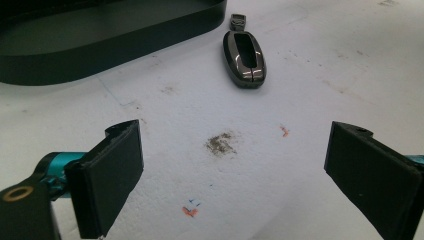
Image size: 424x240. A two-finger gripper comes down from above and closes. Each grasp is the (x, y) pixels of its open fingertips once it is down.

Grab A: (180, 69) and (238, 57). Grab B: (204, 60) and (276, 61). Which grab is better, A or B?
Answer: B

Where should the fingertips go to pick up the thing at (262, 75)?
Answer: [[214, 61], [268, 62]]

